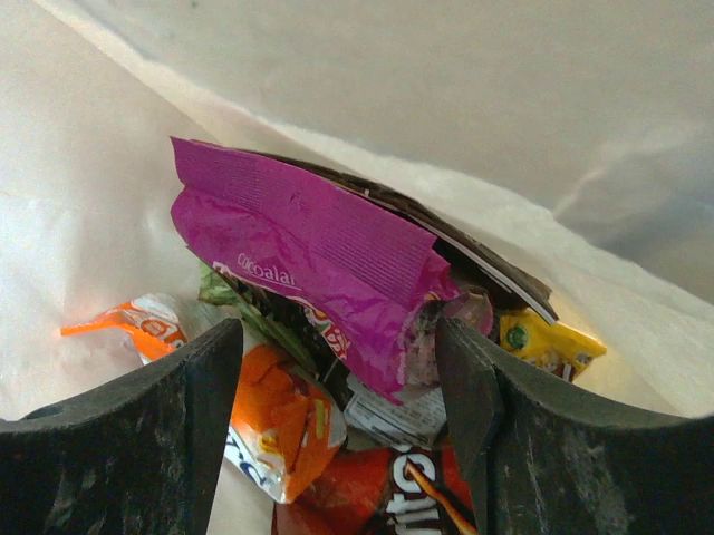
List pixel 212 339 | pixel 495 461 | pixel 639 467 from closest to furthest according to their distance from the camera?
pixel 639 467 < pixel 495 461 < pixel 212 339

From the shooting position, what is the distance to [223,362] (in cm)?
12.5

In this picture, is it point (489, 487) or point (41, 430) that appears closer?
point (41, 430)

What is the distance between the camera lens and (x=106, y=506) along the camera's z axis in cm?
6.7

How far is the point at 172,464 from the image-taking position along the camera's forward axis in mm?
89

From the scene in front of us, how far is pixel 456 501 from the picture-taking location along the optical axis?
21.0cm

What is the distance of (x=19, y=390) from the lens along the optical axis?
286mm

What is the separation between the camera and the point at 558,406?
7.1 cm

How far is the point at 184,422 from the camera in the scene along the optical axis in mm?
96

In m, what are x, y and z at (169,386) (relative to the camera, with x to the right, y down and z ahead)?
(-0.039, 0.024, 0.089)

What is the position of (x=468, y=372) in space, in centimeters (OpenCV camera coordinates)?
(2.7, 2.5, 10.8)

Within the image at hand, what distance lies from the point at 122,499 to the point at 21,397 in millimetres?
286

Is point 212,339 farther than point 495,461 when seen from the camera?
Yes

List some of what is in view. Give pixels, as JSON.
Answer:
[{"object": "orange packet", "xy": [285, 421]}, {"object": "purple pouch", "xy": [302, 251]}]

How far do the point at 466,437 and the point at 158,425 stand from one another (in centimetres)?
7.2

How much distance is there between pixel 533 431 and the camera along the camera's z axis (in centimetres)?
7.0

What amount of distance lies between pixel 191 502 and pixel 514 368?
79 mm
